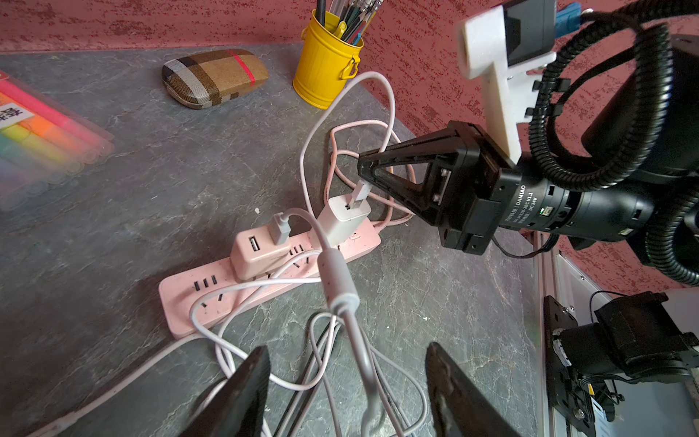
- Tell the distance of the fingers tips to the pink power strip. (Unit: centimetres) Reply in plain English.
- Measured at the fingertips, my distance to the pink power strip is 16.1 cm.
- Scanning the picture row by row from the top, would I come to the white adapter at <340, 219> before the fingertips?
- Yes.
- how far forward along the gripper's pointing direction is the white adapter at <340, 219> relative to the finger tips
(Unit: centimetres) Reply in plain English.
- The white adapter at <340, 219> lies ahead of the gripper tips, along the gripper axis, by 13.6 cm.
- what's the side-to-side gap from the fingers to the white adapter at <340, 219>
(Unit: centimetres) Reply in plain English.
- Taken left-right from the claw, the white adapter at <340, 219> is located 0.5 cm to the left.
